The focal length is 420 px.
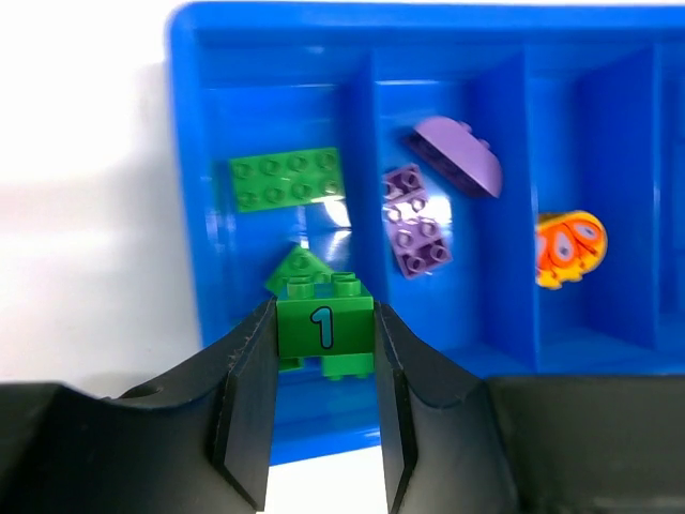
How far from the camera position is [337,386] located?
0.24 metres

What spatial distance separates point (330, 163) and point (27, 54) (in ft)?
0.56

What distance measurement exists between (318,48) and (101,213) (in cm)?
15.3

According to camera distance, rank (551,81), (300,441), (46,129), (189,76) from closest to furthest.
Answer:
(189,76), (300,441), (46,129), (551,81)

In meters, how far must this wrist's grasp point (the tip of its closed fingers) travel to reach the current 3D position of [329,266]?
0.11

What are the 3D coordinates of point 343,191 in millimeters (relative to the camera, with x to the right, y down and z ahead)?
(-2, -40, 254)

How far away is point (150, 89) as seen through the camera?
237 millimetres

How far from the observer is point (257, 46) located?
18.3cm

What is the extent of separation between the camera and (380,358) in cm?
10.9

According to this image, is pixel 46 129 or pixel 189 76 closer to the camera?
pixel 189 76

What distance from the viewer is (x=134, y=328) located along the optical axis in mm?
248

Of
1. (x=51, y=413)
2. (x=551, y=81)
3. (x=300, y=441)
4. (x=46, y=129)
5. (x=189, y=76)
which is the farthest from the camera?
(x=551, y=81)

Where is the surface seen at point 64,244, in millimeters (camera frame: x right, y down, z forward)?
(-160, -7, 236)

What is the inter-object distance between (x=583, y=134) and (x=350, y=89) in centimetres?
16.9

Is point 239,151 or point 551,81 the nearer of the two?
point 239,151

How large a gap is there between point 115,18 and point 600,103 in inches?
11.83

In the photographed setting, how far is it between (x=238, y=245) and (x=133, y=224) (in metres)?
0.06

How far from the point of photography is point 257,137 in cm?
24.5

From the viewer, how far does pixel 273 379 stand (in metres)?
0.12

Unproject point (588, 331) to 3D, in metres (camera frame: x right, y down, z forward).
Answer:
(0.171, 0.052, 0.294)

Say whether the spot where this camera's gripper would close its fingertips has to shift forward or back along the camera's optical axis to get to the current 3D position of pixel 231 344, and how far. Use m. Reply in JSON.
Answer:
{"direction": "back", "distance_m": 0.048}

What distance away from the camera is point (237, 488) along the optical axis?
0.270 feet

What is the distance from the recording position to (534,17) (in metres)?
0.19

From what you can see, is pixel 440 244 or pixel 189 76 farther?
pixel 440 244

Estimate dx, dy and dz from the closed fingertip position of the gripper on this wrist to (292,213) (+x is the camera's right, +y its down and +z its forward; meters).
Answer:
(-0.026, -0.045, 0.104)

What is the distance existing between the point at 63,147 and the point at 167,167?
55 mm

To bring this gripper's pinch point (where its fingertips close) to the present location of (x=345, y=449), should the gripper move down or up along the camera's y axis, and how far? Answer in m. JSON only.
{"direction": "down", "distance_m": 0.070}
